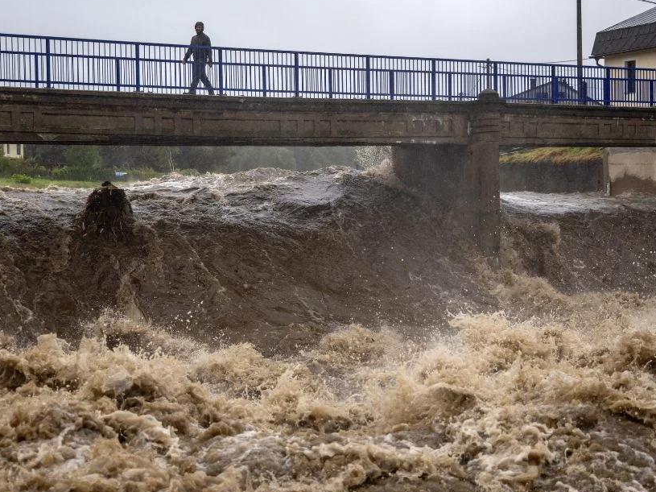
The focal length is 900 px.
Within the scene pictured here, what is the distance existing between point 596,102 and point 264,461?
18.5 meters

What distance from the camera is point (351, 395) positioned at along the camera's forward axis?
13829 mm

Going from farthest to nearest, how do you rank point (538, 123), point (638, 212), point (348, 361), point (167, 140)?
point (638, 212) > point (538, 123) > point (167, 140) > point (348, 361)

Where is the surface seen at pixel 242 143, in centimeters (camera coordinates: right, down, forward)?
(-191, -229, 2017)

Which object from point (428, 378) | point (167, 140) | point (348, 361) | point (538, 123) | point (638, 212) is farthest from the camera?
point (638, 212)

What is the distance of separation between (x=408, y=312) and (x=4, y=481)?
12.0m

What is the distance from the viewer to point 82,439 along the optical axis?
1023 centimetres

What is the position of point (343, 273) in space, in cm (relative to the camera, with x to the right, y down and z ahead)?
(35, 63, 2070)

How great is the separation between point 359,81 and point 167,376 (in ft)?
36.7

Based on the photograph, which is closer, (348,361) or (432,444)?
(432,444)

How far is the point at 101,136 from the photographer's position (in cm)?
1889

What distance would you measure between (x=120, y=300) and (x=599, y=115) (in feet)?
47.9

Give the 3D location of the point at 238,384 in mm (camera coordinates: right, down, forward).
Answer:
(-1446, 2241, 14538)

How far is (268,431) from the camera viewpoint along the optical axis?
11372 mm

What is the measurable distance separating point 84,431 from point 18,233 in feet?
33.6

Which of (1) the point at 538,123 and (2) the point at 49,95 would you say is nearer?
(2) the point at 49,95

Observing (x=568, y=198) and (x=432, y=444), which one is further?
(x=568, y=198)

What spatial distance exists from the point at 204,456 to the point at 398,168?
16.5m

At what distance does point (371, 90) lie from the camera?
21.9 m

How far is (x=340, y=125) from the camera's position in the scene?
21336mm

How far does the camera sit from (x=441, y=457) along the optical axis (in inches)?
406

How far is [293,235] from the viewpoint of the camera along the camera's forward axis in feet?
70.9

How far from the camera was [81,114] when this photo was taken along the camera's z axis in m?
18.6
